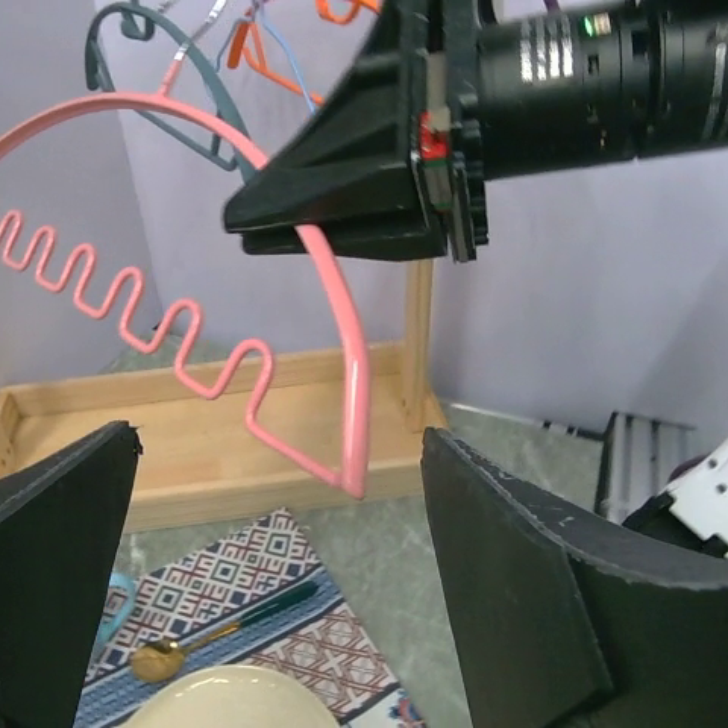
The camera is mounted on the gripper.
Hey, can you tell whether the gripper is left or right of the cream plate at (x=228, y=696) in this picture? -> Right
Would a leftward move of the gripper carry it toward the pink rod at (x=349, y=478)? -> No
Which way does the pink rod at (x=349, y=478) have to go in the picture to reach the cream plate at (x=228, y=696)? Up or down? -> Down
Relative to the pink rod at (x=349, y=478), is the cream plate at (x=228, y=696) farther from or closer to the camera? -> Farther
